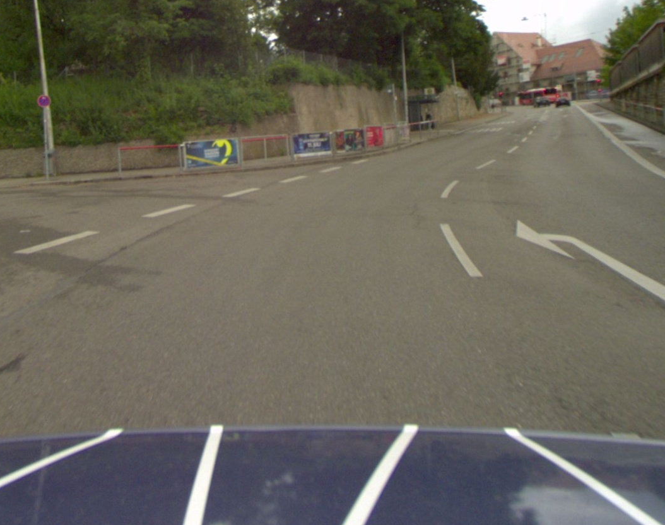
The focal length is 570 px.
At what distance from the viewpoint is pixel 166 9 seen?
22.9m

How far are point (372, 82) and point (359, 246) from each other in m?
32.7

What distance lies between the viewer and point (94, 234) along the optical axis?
8981 millimetres

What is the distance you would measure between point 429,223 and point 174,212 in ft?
15.6

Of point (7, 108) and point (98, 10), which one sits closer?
point (7, 108)

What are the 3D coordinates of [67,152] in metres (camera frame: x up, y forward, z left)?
(4.17, 21.05, 10.63)

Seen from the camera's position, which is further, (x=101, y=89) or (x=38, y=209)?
(x=101, y=89)

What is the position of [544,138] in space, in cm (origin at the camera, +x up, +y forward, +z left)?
(691, 3335, -1107)

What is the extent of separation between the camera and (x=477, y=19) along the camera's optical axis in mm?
49658

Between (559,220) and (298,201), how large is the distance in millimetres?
5285

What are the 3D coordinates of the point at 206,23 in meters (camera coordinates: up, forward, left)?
(11.21, 25.23, 5.99)

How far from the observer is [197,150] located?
59.0 ft

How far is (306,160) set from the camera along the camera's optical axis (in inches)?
828

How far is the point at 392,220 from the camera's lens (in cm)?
1103

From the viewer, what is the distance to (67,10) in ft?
86.4

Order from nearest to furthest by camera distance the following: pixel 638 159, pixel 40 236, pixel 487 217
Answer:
pixel 40 236 < pixel 487 217 < pixel 638 159

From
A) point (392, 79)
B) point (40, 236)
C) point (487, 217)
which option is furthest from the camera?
point (392, 79)

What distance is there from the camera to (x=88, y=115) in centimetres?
2139

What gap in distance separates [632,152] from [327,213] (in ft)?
53.1

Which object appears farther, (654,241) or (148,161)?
(148,161)

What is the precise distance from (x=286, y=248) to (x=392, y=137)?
62.6 feet

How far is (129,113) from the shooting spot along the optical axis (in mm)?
22496

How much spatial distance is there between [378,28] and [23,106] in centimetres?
2594
